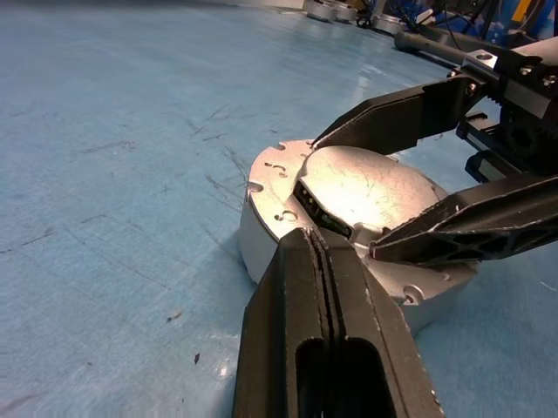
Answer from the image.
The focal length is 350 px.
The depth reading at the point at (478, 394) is 0.118 m.
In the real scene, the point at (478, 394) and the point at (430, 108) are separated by 0.114 m, point to point.
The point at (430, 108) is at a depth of 0.150 m.
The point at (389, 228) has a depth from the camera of 0.111 m.
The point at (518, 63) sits 0.125 m from the camera.
